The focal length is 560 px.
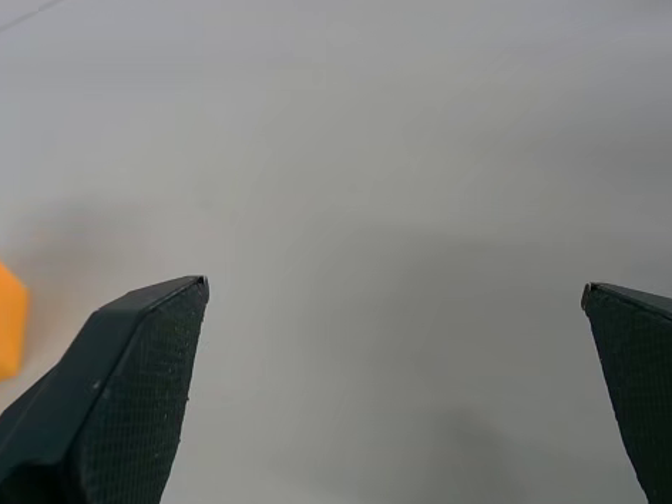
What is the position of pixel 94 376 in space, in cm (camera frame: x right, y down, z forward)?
(-2.7, 1.4, 6.4)

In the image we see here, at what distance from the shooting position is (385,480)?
11.6 cm

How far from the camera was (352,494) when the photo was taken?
0.115 m

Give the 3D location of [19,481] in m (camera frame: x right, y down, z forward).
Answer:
(-0.031, 0.023, 0.056)

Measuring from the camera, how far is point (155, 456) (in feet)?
0.254

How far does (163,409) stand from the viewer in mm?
80

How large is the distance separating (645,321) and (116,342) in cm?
7.3

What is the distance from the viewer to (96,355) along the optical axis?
0.067 m

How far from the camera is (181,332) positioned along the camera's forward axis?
8.9 cm

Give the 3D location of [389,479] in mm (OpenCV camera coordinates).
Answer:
(11, 48, 116)

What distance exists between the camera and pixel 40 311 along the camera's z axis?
177mm

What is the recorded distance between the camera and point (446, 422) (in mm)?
121

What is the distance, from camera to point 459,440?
0.117 m
